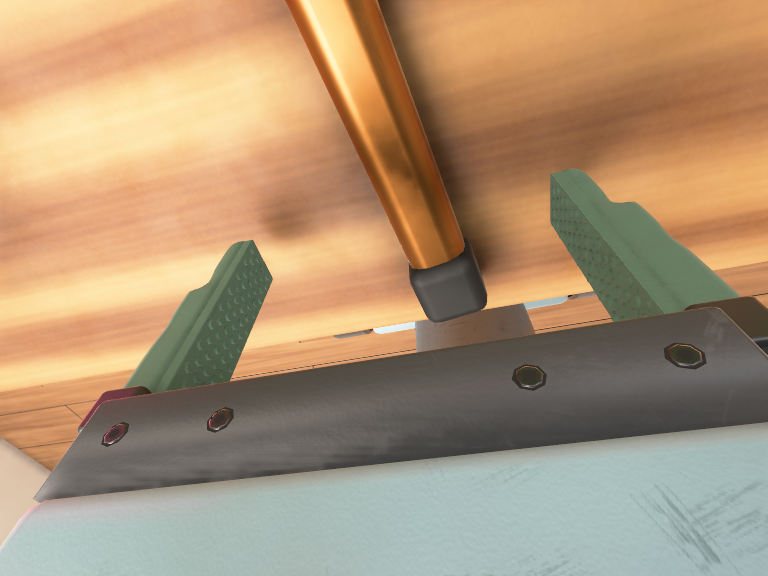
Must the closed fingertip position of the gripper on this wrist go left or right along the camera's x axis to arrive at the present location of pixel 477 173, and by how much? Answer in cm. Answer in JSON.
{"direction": "right", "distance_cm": 3.2}

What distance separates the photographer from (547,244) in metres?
0.176

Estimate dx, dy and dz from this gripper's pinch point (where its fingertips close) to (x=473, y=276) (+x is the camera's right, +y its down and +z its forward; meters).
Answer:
(0.030, 0.017, 0.006)

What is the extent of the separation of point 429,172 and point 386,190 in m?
0.016

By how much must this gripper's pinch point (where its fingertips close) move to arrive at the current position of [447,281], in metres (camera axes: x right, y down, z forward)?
(0.020, 0.019, 0.006)

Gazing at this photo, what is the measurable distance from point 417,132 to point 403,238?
0.039 m

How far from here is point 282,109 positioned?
14.4 centimetres

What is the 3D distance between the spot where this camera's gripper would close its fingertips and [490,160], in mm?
45

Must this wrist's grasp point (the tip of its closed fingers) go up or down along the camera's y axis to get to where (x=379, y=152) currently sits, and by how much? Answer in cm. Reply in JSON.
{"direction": "up", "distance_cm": 2.3}

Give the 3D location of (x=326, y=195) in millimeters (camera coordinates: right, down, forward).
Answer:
(-24, -38, 164)

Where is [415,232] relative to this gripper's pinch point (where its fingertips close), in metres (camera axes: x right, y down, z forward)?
(0.007, 0.001, -0.002)

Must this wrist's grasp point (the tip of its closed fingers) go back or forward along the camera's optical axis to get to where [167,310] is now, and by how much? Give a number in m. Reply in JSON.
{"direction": "forward", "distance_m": 0.054}

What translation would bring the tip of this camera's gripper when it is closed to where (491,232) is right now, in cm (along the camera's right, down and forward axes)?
(4.2, -0.2, 2.2)

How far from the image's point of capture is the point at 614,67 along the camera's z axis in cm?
13.3

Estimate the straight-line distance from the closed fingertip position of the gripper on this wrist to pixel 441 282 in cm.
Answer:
2.7

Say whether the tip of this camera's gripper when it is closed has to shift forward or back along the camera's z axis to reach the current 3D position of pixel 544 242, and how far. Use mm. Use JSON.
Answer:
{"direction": "forward", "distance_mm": 24}

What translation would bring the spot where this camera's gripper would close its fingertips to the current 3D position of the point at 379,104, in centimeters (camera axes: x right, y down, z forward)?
(-0.7, -3.5, -2.9)

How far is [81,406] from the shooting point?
1.504m

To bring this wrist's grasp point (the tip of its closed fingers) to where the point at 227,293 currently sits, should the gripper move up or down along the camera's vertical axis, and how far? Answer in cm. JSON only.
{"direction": "down", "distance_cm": 2.3}

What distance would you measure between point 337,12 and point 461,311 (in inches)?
4.43
